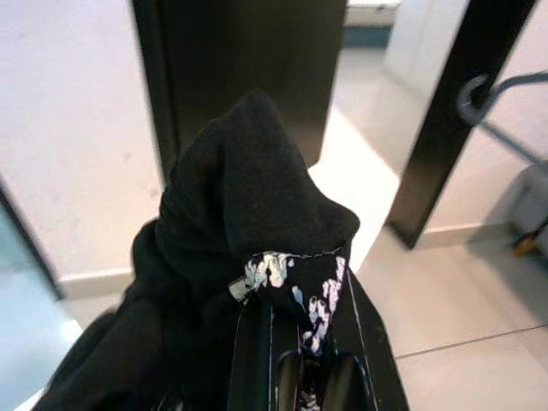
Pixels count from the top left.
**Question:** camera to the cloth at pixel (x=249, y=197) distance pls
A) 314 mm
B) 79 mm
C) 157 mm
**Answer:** B)

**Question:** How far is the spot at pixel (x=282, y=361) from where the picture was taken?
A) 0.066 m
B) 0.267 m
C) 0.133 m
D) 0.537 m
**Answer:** A)

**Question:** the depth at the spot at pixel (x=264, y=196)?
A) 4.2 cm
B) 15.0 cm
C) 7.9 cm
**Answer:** C)

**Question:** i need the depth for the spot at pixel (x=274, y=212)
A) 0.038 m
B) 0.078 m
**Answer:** B)

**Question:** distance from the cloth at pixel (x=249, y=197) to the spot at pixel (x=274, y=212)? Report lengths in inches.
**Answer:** 0.3 in

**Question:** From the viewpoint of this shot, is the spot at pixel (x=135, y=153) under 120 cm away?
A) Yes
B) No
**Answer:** A)

